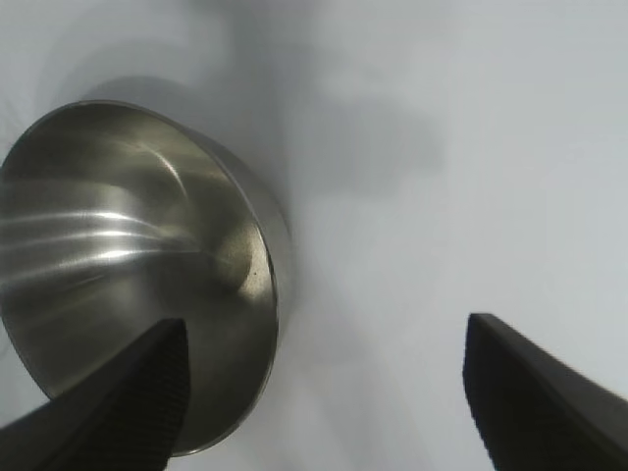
[request] Under 0.5m from the camera, the surface at (x=368, y=371)?
[A] No
[B] Yes
[reply] [B]
[request] Under 0.8m from the camera, the surface at (x=263, y=140)?
[A] Yes
[B] No
[reply] [A]
[request] Under 0.24m from the camera, the surface at (x=495, y=426)?
[A] Yes
[B] No
[reply] [A]
